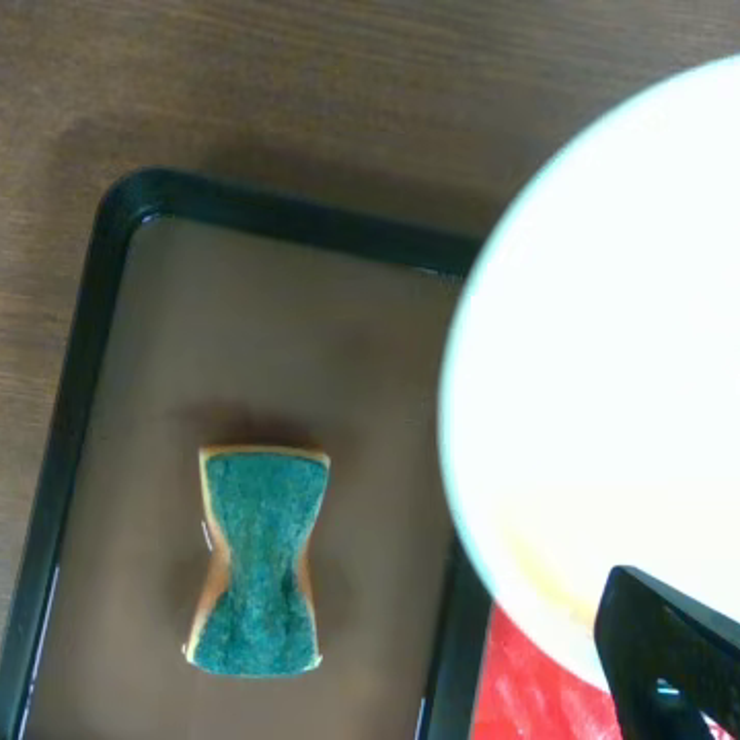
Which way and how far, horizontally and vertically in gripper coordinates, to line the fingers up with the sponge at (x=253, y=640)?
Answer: You'd move 0.8 centimeters to the left and 14.1 centimeters down.
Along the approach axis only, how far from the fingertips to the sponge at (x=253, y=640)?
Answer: Looks like 12.1 centimeters.
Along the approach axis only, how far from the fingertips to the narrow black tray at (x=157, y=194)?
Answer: Looks like 21.9 centimeters.
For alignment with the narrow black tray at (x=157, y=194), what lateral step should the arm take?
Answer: Best guess: 5.0 centimeters to the left.
